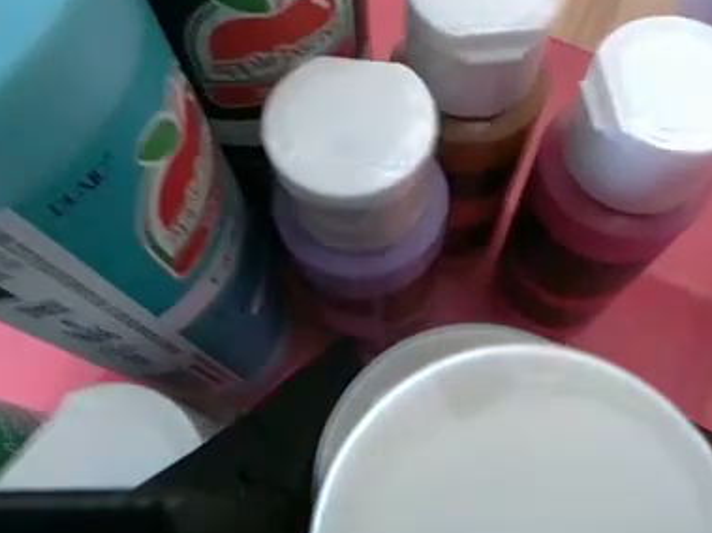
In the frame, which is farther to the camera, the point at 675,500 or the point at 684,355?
the point at 684,355

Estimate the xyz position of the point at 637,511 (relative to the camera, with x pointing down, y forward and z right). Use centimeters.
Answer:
(2.1, 5.0, 2.4)

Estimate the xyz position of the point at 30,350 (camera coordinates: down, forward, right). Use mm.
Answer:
(20, 149, -77)

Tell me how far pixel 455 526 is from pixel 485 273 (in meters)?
0.098

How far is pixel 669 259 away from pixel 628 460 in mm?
106

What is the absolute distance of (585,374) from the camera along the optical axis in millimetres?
56

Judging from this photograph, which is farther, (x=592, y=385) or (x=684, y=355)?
(x=684, y=355)

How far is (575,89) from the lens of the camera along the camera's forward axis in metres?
0.154

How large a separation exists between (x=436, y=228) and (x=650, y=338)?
2.79 inches

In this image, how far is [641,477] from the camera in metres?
0.051

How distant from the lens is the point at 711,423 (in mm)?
130

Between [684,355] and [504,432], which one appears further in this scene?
[684,355]

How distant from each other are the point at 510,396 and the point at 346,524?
0.060ft

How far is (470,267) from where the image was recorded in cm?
14.4

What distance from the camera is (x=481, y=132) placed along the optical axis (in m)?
0.101

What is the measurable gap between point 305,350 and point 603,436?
3.77 inches

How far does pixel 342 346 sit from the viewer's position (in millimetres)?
104

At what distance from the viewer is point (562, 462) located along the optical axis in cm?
5.1

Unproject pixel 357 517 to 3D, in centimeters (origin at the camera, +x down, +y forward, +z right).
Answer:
(2.1, 5.1, 0.0)

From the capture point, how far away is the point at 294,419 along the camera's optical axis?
0.075m
